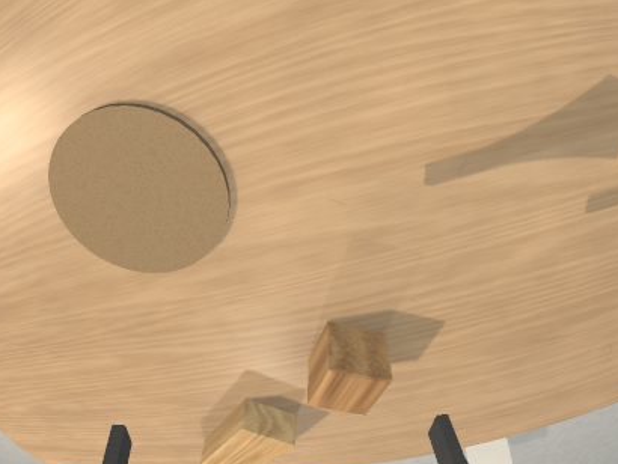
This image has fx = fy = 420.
For the block at <249, 439> and the coaster at <139, 187>, how much farther from the camera is the first? About 3.7 inches further away.
In this image, is the cube at <348, 369> over 4 inches away from the camera? yes
Which has the larger distance to the camera, the surface at <9, 338> or the surface at <406, 92>? The surface at <9, 338>.
Which sits closer to the camera, the surface at <431, 323> or the surface at <394, 404>, in this frame? The surface at <431, 323> is closer to the camera.
Please tell me the depth of the surface at <431, 42> as seen from the camera. About 6.5 inches from the camera.
How far off is the surface at <397, 38> from whoever took this picture? About 6.5 inches.
In this picture, how far from the camera is the surface at <364, 409>? Maybe 9.7 inches.
